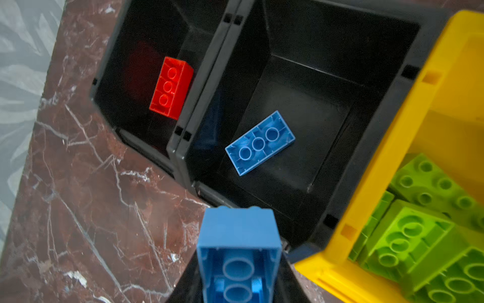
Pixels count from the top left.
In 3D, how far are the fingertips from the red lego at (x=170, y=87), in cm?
Roughly 19.1 cm.

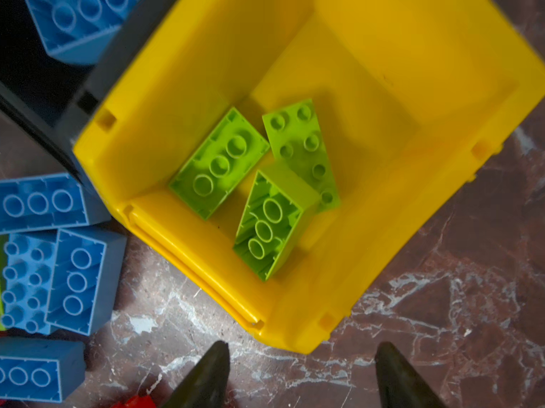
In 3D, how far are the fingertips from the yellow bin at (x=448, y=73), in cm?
Roughly 13.0 cm.

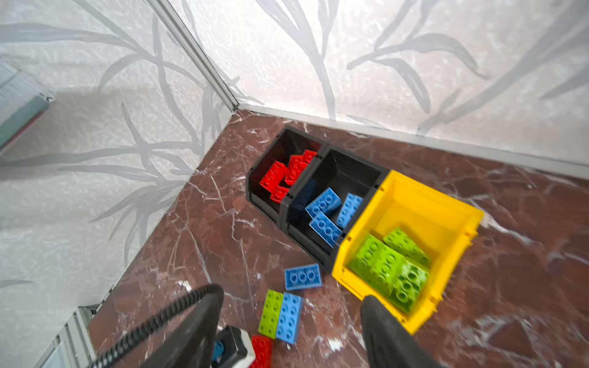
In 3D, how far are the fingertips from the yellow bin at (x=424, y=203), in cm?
Roughly 30.3 cm.

